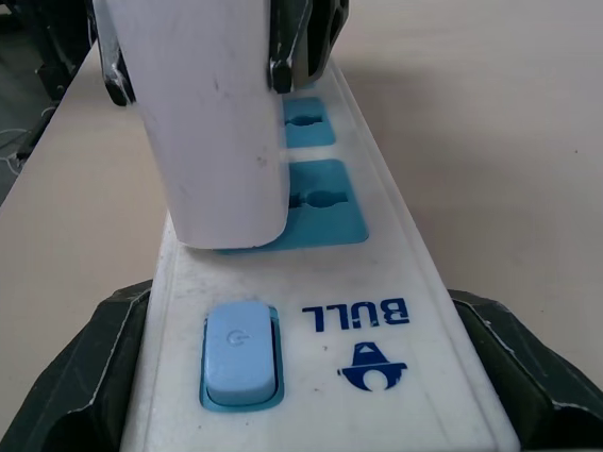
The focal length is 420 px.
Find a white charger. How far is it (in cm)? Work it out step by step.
Location: (210, 127)
Edge pixels: (144, 127), (282, 112)
Apparent size = sqrt((282 - 144)^2 + (127 - 112)^2) = 139 px
Actual size: about 2.6 cm
Distance from the camera = focal length * actual size / apparent size = 420 * 2.6 / 139 = 7.9 cm
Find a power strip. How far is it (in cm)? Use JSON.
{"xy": [369, 350], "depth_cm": 6.9}
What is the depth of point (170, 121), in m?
0.073
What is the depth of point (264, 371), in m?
0.065
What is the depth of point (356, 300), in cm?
7.6
